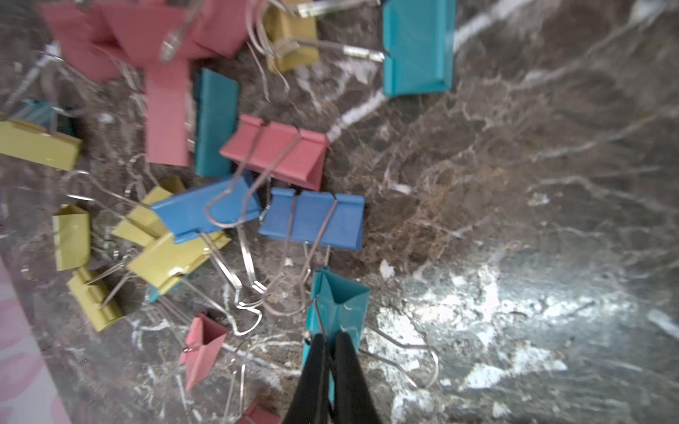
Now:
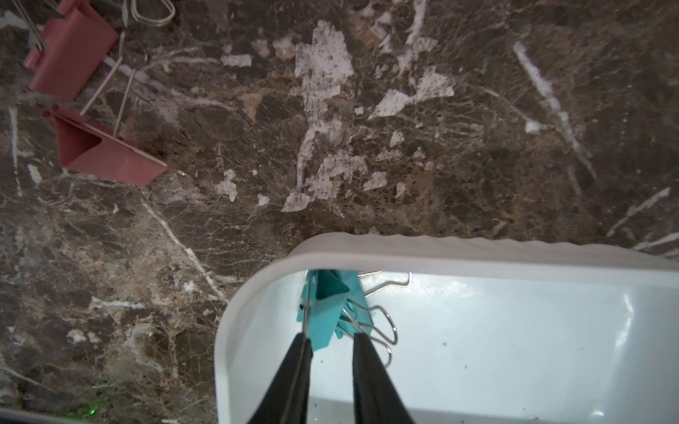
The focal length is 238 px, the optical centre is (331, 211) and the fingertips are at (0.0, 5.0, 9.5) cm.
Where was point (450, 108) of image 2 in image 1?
[566, 382]
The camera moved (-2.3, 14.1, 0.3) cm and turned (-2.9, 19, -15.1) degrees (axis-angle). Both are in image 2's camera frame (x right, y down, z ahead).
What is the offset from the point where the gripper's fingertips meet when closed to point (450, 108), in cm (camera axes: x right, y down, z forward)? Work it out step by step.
Match in image 1: (566, 382)
Lens distortion: small
With the camera's turn undone = (566, 382) rotated by (2.9, -19, 15.1) degrees = (405, 369)
Parallax in y = 369 - 108 = 261 px
Pixels from centre = 369 - 211 = 158 px
Depth = (focal length · move down - pixels from centre · move ahead) / parallax = (238 · 14.1 - 158 · 0.3) / 261 = (3355.8 - 47.4) / 261 = 3308.4 / 261 = 12.7 cm
Right of the camera ≈ 6.3 cm
Down from the camera ≈ -5.2 cm
Offset = (right, down, depth) - fingertips = (6.3, -5.2, 12.7) - (0.0, 5.0, 9.5) = (6.3, -10.2, 3.2) cm
Is that point where the fingertips would close? no
